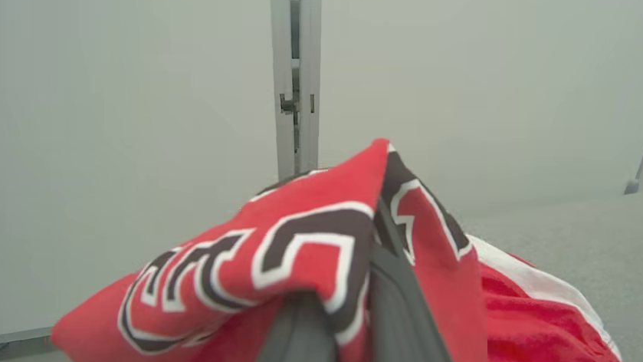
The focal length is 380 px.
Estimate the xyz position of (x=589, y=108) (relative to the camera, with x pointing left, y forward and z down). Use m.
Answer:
(-0.654, 0.869, -0.176)

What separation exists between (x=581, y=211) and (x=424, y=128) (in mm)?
327

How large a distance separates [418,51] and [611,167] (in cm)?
69.7

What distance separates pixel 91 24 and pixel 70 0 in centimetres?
4.0

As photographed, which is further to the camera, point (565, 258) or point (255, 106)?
point (255, 106)

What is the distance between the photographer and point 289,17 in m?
0.633

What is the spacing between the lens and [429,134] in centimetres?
78.8

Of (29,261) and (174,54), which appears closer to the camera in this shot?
(174,54)

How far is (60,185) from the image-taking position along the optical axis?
0.645m

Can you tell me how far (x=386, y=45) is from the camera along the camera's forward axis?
685mm

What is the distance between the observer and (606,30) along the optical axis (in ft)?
2.573

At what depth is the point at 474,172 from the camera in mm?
863

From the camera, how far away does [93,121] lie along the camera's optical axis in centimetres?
61.7

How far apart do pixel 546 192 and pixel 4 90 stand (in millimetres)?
1144

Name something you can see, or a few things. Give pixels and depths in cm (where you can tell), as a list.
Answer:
- pale wall [41,83]: 57.4 cm
- grey upright post [311,29]: 64.6 cm
- lettered garment [279,266]

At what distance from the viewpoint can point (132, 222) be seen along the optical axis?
0.705 meters

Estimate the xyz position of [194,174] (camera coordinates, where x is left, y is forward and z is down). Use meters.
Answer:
(0.231, 0.698, -0.012)

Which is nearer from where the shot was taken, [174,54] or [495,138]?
[174,54]
